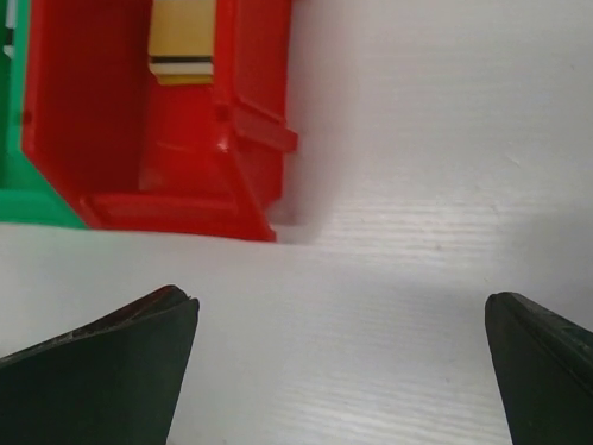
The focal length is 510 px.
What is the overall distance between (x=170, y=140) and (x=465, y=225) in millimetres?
185

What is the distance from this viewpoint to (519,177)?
9.49 inches

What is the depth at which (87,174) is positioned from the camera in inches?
11.79

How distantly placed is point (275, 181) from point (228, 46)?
0.262 ft

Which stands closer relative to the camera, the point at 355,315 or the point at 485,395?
the point at 485,395

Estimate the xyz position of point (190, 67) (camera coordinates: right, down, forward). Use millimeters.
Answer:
(-60, -89, 304)

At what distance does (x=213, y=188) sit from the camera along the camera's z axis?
1.022 ft

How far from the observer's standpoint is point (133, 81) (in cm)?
32.3

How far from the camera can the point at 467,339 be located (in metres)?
0.249

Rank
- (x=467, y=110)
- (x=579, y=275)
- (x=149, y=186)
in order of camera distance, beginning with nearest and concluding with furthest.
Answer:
1. (x=579, y=275)
2. (x=467, y=110)
3. (x=149, y=186)

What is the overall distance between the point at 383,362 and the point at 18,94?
23.2 cm

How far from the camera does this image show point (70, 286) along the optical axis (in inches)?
14.00

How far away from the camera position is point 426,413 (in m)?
0.256

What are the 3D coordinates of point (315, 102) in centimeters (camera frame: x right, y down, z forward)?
(1.1, -6.6, 28.7)

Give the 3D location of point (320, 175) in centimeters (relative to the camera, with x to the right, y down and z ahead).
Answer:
(1.4, -2.6, 28.5)

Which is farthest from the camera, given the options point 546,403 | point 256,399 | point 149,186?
point 149,186

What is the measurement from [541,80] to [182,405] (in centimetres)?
27.1

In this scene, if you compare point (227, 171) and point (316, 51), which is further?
point (316, 51)

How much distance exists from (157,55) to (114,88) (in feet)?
0.104

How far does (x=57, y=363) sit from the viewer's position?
0.293 feet

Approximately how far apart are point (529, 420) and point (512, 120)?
0.173 m

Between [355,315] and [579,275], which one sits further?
[355,315]

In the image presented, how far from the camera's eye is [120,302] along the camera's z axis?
33.8 cm
